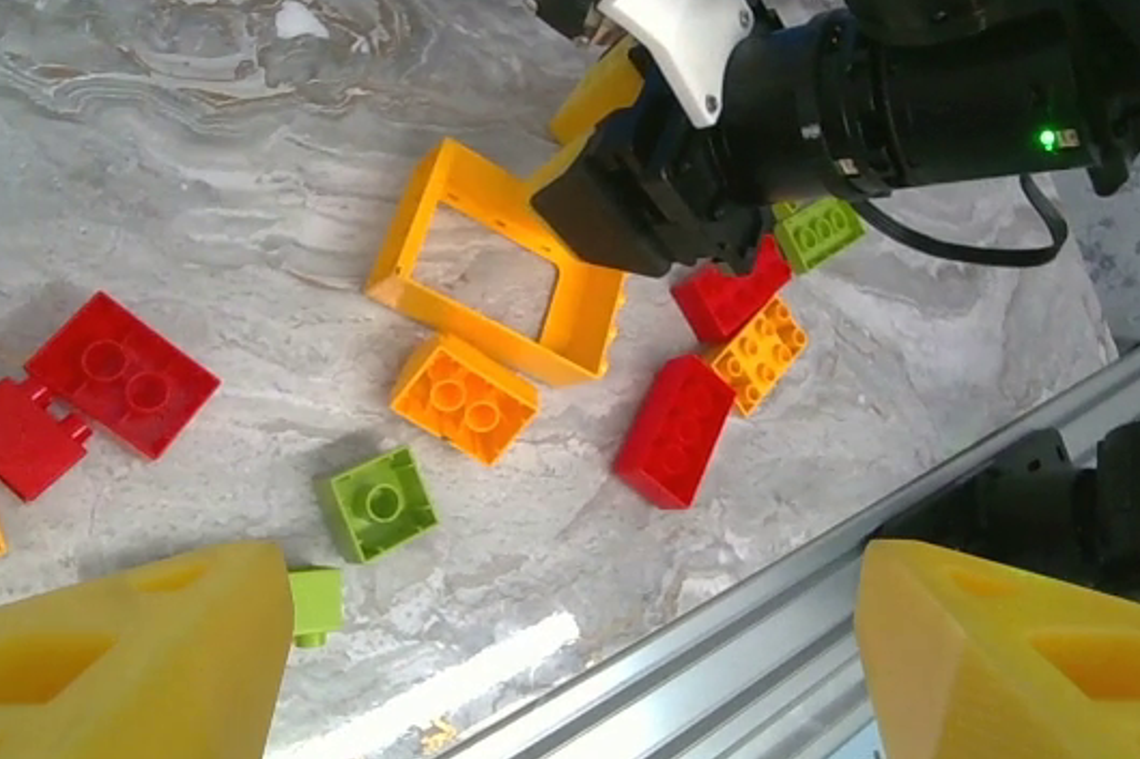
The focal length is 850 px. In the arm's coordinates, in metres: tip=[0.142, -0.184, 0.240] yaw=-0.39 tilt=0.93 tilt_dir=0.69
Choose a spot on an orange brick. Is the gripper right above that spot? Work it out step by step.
Orange brick: pixel (465, 398)
Going straight down, the gripper lands at: (199, 572)
Error right in the picture ~ 0.083 m
Error up in the picture ~ 0.062 m
Picture right, in the arm's axes = (cos(yaw), sin(yaw)) = (cos(-0.39), sin(-0.39)) = (0.925, -0.380)
Picture up, in the arm's axes = (-sin(yaw), cos(yaw)) = (0.380, 0.925)
Move = error right * picture right + error up * picture up = 0.083 * (0.925, -0.380) + 0.062 * (0.380, 0.925) = (0.100, 0.026) m
New position = tip + move = (0.142, -0.184) + (0.100, 0.026) = (0.242, -0.158) m
Distance to move = sqrt(0.100**2 + 0.026**2) = 0.103 m
Lined up (within 0.02 m)? 0.103 >= 0.02, so no
